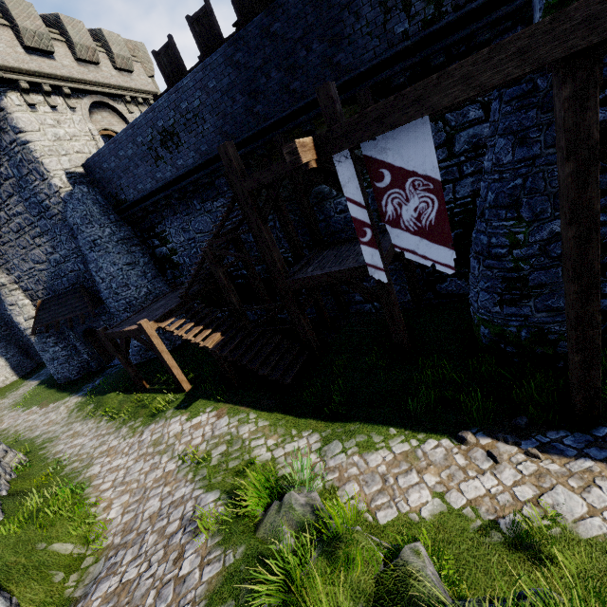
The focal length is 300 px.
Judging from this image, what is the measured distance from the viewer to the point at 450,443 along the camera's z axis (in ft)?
18.9

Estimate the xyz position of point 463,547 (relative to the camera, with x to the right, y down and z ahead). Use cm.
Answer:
(231, 353, 439)

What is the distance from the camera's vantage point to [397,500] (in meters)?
5.23

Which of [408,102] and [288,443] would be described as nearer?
[408,102]

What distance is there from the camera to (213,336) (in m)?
10.6

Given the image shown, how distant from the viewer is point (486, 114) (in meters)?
8.14

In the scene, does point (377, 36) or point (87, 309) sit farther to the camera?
point (87, 309)

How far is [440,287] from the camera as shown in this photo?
11.0 metres

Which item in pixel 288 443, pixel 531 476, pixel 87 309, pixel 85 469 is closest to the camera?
pixel 531 476

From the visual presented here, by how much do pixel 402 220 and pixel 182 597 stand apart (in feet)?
22.7

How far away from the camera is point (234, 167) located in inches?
317

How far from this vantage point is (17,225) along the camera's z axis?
15.9 metres

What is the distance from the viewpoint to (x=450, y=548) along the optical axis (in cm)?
444

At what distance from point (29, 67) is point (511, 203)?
1957cm

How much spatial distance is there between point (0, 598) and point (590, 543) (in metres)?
9.33

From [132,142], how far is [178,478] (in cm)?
1316

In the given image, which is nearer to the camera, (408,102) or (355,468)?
(408,102)

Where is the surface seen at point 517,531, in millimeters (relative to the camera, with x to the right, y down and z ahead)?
(3033, 3235, 4305)

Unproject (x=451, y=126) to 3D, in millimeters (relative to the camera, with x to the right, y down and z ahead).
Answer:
(4191, -4995, 8570)

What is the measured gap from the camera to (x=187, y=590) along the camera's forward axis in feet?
14.9

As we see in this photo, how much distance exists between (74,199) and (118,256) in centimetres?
313

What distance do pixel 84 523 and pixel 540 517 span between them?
9586mm

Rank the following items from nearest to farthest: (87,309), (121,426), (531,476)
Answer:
(531,476) < (121,426) < (87,309)
